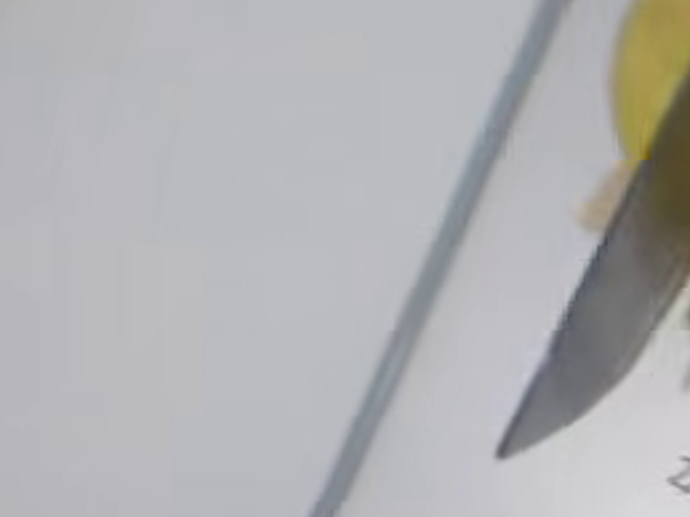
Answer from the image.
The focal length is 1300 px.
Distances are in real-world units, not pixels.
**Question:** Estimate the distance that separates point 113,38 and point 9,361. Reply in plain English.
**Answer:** 0.119m or so.

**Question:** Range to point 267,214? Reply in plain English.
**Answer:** 0.409m or so.

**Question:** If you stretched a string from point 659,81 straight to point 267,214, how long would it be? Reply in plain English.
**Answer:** Straight line: 0.141m.

